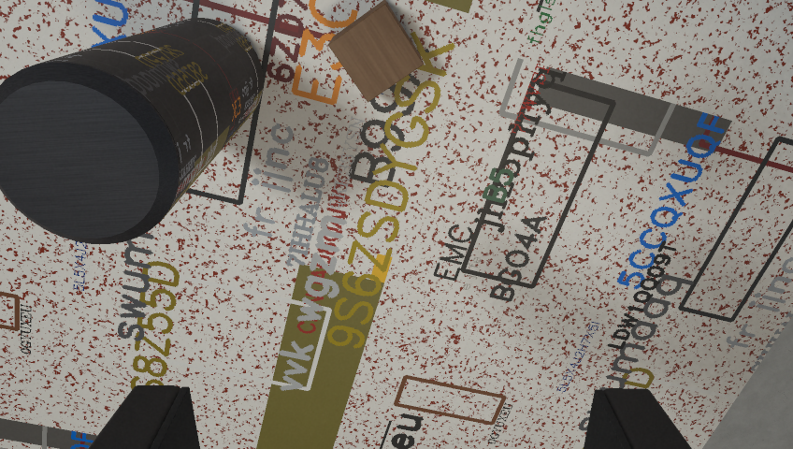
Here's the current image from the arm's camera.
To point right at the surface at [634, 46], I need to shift 12 centimetres right and 4 centimetres up.
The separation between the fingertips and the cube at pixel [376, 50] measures 18 centimetres.
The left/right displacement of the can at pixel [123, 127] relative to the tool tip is 7 centimetres left.
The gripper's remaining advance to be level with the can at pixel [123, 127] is 7 centimetres.
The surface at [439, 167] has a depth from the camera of 30 centimetres.
